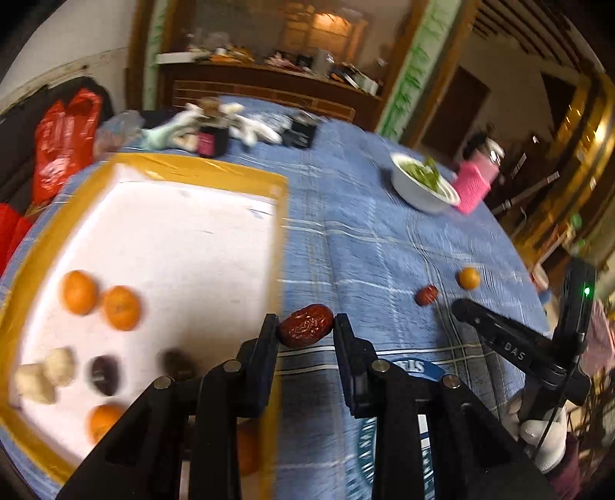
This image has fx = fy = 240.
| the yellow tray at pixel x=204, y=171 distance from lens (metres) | 0.239 |
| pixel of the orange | x=469, y=278 |
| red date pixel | x=306, y=325 |
